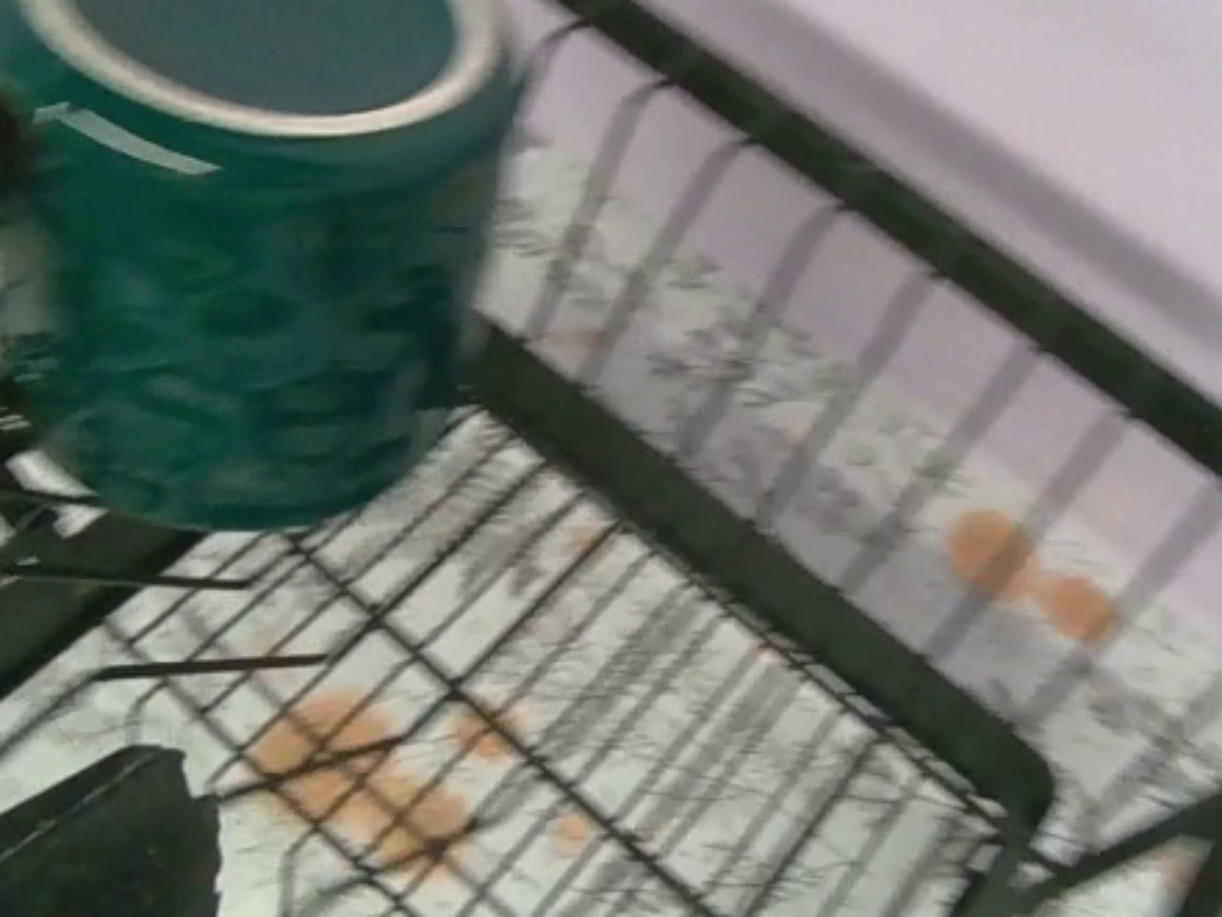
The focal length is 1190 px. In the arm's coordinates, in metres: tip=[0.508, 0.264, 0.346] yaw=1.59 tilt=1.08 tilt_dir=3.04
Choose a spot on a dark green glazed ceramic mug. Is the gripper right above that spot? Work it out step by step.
Dark green glazed ceramic mug: at (228, 126)
Going straight down, the gripper lands: below the picture
Error right in the picture ~ -0.072 m
Error up in the picture ~ 0.097 m
Picture right, in the arm's axes = (cos(yaw), sin(yaw)) = (cos(1.59), sin(1.59)) = (-0.019, 1.000)
Picture up, in the arm's axes = (-sin(yaw), cos(yaw)) = (-1.000, -0.019)
Move = error right * picture right + error up * picture up = -0.072 * (-0.019, 1.000) + 0.097 * (-1.000, -0.019) = (-0.096, -0.074) m
Goal = tip + move = (0.508, 0.264) + (-0.096, -0.074) = (0.412, 0.190) m
Distance to move = sqrt((-0.096)**2 + (-0.074)**2) = 0.121 m
Lined up (within 0.02 m)? 0.121 >= 0.02, so no
